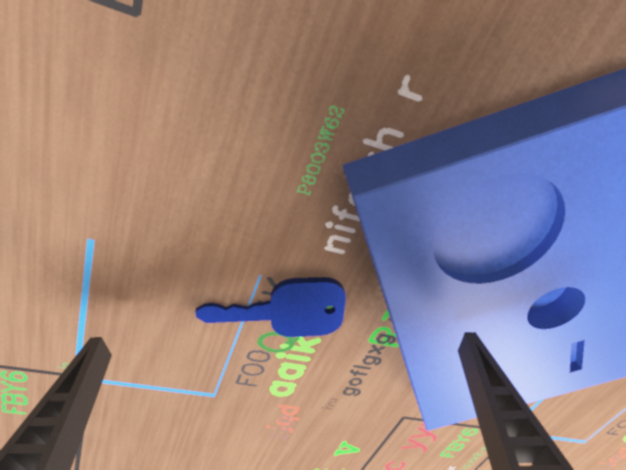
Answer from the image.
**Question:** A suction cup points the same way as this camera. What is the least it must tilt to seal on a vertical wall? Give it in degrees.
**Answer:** 54

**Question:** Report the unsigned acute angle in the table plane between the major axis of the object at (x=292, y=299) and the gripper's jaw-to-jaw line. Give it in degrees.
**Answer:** 3

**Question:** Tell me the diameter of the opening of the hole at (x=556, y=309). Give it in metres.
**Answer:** 0.019

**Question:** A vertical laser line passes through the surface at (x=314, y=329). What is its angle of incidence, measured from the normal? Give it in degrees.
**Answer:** 0

